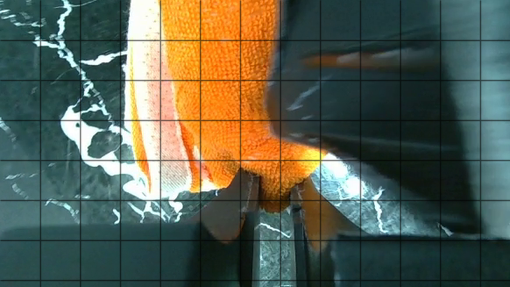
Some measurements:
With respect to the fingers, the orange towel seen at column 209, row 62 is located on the left.
